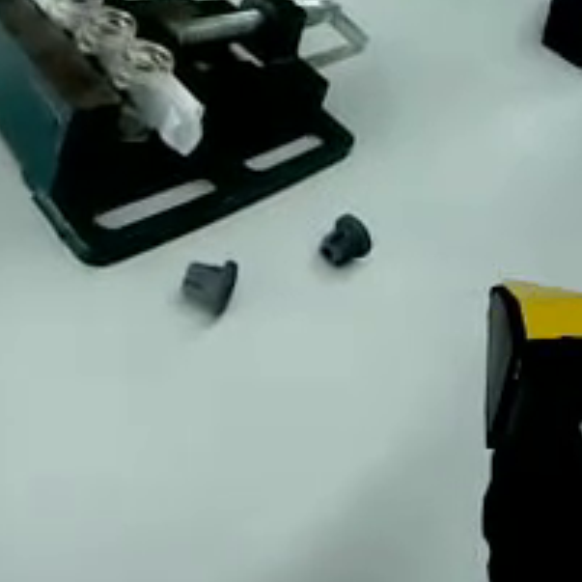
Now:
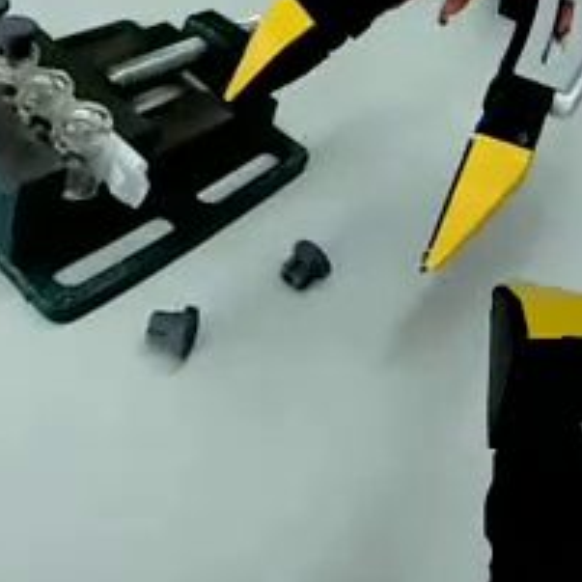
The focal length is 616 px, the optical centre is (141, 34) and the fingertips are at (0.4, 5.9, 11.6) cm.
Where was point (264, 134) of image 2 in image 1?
[312, 115]
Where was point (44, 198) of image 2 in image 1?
[96, 131]
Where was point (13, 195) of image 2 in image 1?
[65, 122]
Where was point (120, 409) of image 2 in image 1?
[148, 362]
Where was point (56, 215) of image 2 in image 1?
[104, 154]
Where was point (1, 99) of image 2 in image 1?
[60, 35]
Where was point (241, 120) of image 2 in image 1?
[291, 97]
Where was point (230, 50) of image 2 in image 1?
[287, 27]
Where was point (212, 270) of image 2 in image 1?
[253, 234]
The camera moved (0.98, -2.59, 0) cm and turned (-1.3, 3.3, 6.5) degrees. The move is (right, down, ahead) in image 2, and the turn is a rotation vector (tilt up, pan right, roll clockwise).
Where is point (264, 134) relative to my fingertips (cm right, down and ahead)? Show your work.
Match in image 1: (312, 115)
Lens distortion: small
Without the rotation = (312, 115) rotated by (1.3, -3.3, -6.5) degrees = (281, 82)
Shift in y = 82 - 134 = -52 px
Pixels from centre = 82 - 34 = 48 px
Depth = (focal length * move down - pixels from centre * move ahead) / shift = (616 * (-2.59) - 48 * 0) / (-52) = (-1595.44 - 0) / (-52) = -1595.44 / (-52) = 30.7 cm
Right of the camera ~ 6.3 cm
Down from the camera ~ 5.1 cm
From the fingertips = (right, down, depth) - fingertips = (6.3, 5.1, 30.7) - (0.4, 5.9, 11.6) = (5.9, -0.8, 19.1) cm
Between the fingers? no
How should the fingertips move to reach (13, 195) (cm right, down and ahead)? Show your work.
Match in image 1: (65, 122)
Lens distortion: too large to triangulate
Depth ~ 19.7 cm
Right of the camera ~ -4.3 cm
Down from the camera ~ 5.4 cm
From the fingertips = (right, down, depth) - fingertips = (-4.3, 5.4, 19.7) - (0.4, 5.9, 11.6) = (-4.7, -0.5, 8.1) cm
Between the fingers? no
